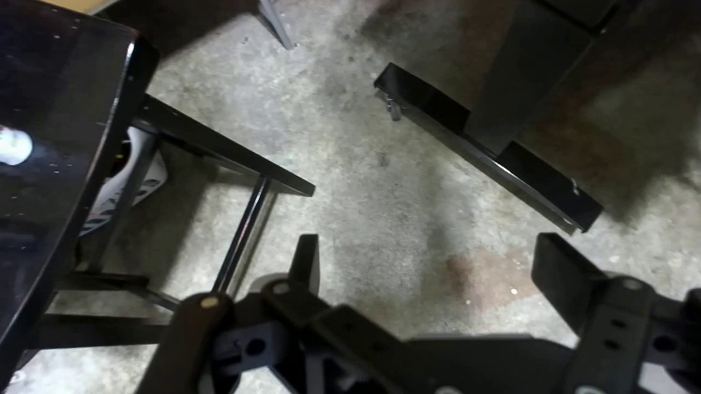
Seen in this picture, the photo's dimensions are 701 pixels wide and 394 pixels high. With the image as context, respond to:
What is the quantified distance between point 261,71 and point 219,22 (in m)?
0.228

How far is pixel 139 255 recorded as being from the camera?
46.65 inches

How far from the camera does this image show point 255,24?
128.0 centimetres

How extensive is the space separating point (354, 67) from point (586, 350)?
3.969ft

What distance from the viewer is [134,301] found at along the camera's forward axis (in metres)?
1.133

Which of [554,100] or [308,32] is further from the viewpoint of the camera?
[308,32]

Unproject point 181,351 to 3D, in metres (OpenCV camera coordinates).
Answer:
(-0.039, 0.034, 0.090)

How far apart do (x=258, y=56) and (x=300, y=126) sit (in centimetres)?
27.6

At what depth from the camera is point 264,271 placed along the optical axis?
112.4 centimetres

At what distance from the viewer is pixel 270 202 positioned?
3.814 ft

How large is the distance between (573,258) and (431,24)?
1.211m

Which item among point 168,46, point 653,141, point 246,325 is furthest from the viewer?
point 168,46

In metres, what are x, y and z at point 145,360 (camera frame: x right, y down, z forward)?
(-0.581, 0.452, 1.125)

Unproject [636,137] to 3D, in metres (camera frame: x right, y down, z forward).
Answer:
(0.745, -0.164, 1.059)

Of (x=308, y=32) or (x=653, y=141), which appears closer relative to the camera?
(x=653, y=141)

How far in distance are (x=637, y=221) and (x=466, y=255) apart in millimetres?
435

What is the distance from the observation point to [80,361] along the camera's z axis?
45.33 inches

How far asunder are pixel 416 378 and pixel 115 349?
133.2 cm

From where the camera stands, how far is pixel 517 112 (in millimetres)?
717

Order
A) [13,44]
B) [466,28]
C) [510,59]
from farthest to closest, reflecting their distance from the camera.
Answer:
1. [466,28]
2. [510,59]
3. [13,44]

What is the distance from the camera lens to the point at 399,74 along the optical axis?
103.6 cm

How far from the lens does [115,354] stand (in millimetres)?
1141

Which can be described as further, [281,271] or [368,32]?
[368,32]
